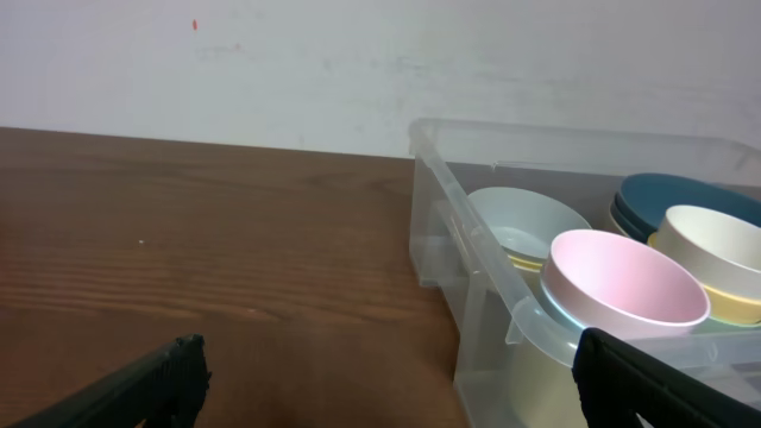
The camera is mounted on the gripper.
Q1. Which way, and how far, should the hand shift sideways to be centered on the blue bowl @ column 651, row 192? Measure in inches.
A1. Around 10.2 inches to the right.

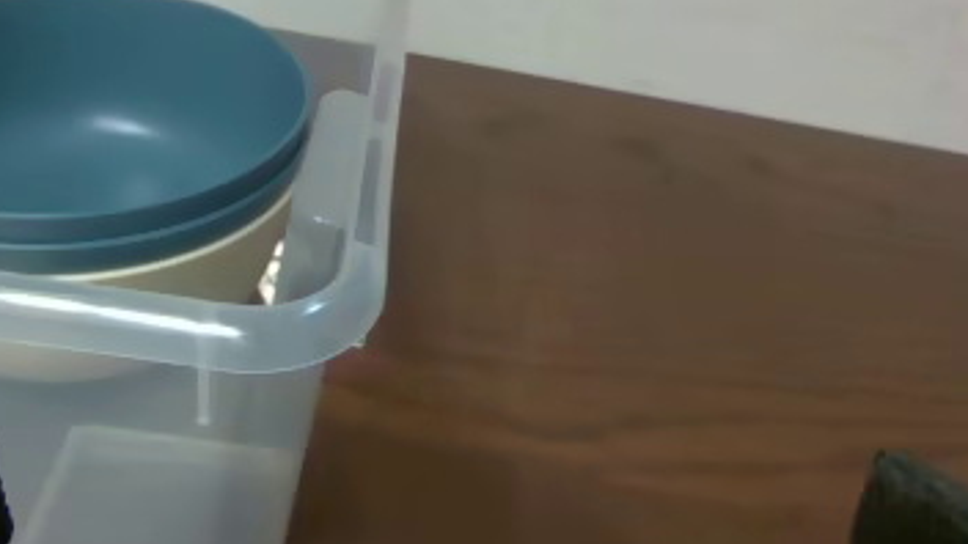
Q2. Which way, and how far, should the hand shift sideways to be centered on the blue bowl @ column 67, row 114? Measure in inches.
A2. Around 5.8 inches to the left.

